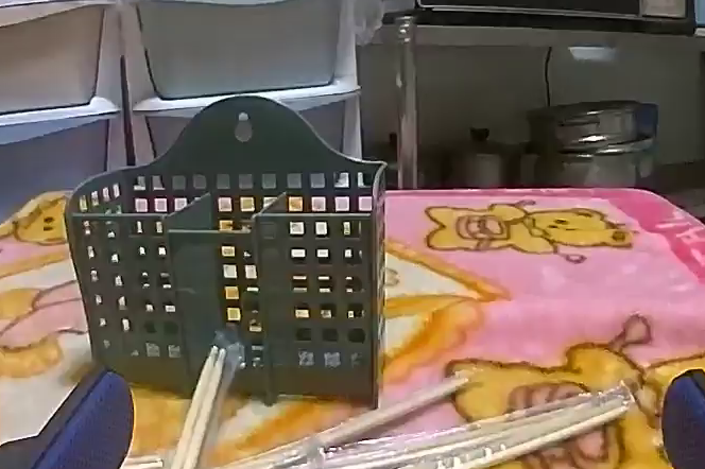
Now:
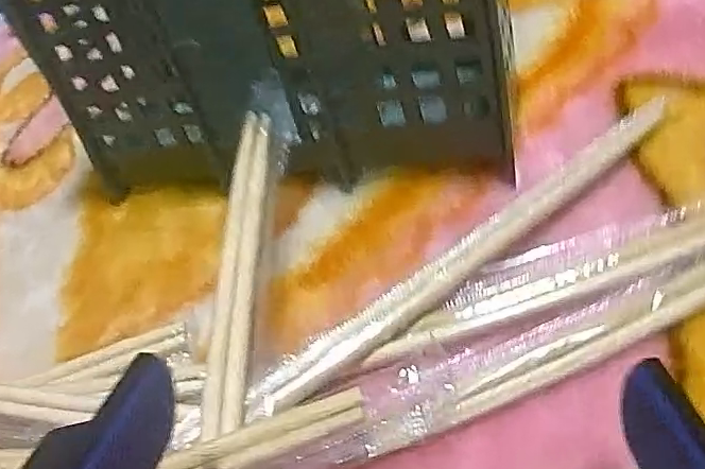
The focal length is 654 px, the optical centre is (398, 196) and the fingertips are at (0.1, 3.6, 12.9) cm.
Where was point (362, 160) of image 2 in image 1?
[282, 387]
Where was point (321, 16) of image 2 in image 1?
[273, 293]
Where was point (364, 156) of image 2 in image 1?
[284, 384]
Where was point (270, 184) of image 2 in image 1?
[221, 389]
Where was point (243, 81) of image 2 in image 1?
[211, 326]
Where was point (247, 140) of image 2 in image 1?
[210, 362]
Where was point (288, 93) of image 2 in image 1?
[241, 338]
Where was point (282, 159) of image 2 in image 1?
[232, 376]
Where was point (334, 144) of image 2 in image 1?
[266, 373]
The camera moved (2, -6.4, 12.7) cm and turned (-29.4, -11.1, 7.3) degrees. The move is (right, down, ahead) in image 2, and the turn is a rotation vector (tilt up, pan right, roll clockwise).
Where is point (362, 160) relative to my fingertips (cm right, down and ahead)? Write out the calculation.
Same point in image 1: (282, 387)
Lens distortion: too large to triangulate
Estimated depth ≈ 22.9 cm
Right of the camera = (x − centre x) × depth / focal length = (362 − 398) × 22.9 / 654 = -1.3 cm
Down from the camera = (y − centre y) × depth / focal length = (160 − 196) × 22.9 / 654 = -1.3 cm
From the fingertips = (right, down, depth) − fingertips = (-1.3, -1.3, 22.9) − (0.1, 3.6, 12.9) = (-1.4, -4.9, 10.0) cm
If I closed now, would that point be between the fingertips? no
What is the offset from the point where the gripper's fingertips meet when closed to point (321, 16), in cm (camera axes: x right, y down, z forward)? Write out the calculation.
Same point in image 1: (273, 293)
Lens distortion: small
Without the rotation = (273, 293) rotated by (29.4, 11.1, -7.3) degrees = (392, -46)
Parallax in x = 392 − 321 = 71 px
Pixels from centre = 392 − 398 = -6 px
Depth = (focal length × move right − pixels from centre × move ahead) / parallax = (654 × 2 − (-6) × 12.7) / 71 = (1308 − (-76.2)) / 71 = 1384.2 / 71 = 19.5 cm
Right of the camera ≈ -2.4 cm
Down from the camera ≈ -5.6 cm
From the fingertips = (right, down, depth) − fingertips = (-2.4, -5.6, 19.5) − (0.1, 3.6, 12.9) = (-2.5, -9.2, 6.6) cm
If I closed now, would that point be between the fingertips? no
